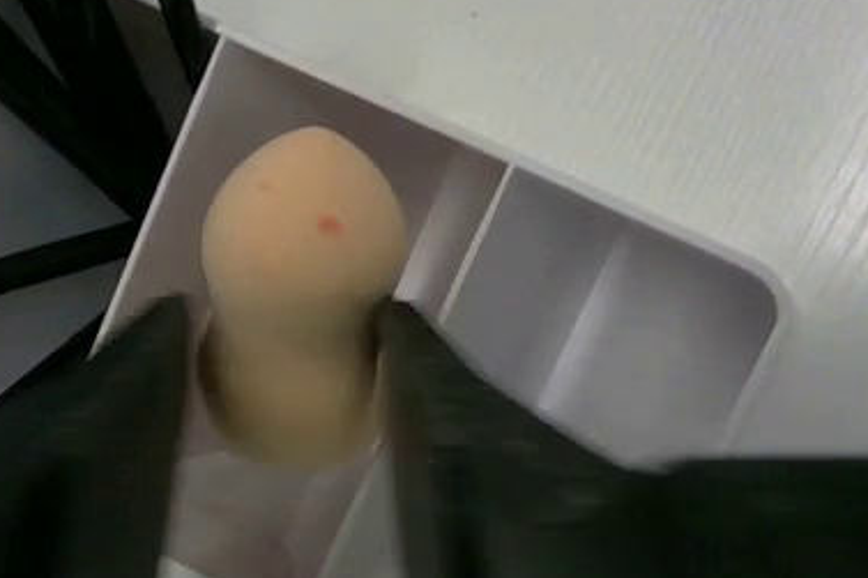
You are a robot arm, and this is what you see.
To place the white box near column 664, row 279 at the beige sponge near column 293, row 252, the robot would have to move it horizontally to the left in the image.
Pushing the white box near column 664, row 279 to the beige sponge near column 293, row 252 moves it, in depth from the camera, closer
